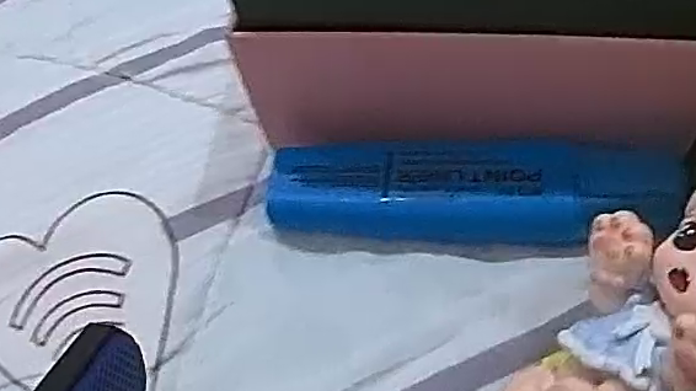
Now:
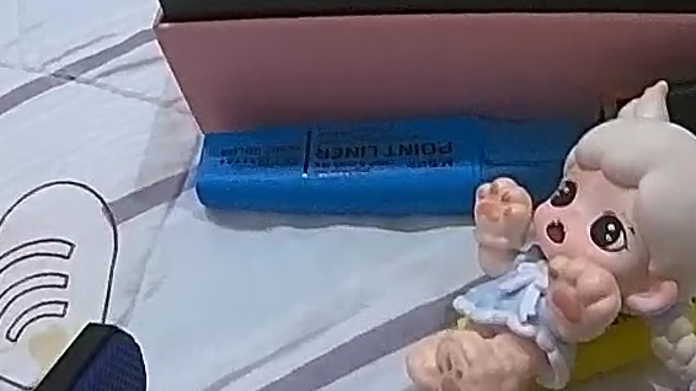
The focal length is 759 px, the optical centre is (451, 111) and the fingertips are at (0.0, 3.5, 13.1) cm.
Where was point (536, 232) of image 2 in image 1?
[654, 274]
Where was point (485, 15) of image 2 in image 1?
[590, 40]
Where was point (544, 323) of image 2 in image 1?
[659, 378]
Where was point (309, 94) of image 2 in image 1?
[390, 112]
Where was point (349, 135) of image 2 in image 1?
[433, 158]
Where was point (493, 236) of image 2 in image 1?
[610, 274]
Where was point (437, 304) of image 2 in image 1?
[524, 340]
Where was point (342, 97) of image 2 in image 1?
[425, 117]
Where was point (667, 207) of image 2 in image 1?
out of view
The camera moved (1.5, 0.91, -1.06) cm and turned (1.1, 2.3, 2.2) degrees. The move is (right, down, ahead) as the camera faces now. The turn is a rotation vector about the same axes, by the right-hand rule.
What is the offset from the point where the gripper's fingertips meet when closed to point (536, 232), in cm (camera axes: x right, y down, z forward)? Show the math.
Same point in image 1: (654, 274)
Lens distortion: too large to triangulate
Depth ≈ 15.2 cm
Right of the camera = (x - centre x) · depth / focal length = (536 - 451) · 15.2 / 759 = 1.7 cm
Down from the camera = (y - centre y) · depth / focal length = (232 - 111) · 15.2 / 759 = 2.4 cm
Offset = (right, down, depth) - fingertips = (1.7, 2.4, 15.2) - (0.0, 3.5, 13.1) = (1.7, -1.1, 2.1) cm
Is that point where the fingertips would close? no
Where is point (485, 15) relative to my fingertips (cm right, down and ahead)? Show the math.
Same point in image 1: (590, 40)
Lens distortion: small
Without the rotation = (590, 40) rotated by (-1.1, -2.3, -2.2) degrees = (556, 50)
Parallax in x = 556 - 485 = 71 px
Pixels from centre = 556 - 451 = 105 px
Depth = (focal length · move right - pixels from centre · move ahead) / parallax = (759 · 1.5 - 105 · (-1.06)) / 71 = (1138.5 - (-111.3)) / 71 = 1249.8 / 71 = 17.6 cm
Right of the camera = (x - centre x) · depth / focal length = (485 - 451) · 17.6 / 759 = 0.8 cm
Down from the camera = (y - centre y) · depth / focal length = (15 - 111) · 17.6 / 759 = -2.2 cm
Offset = (right, down, depth) - fingertips = (0.8, -2.2, 17.6) - (0.0, 3.5, 13.1) = (0.8, -5.7, 4.5) cm
Is that point where the fingertips would close? no
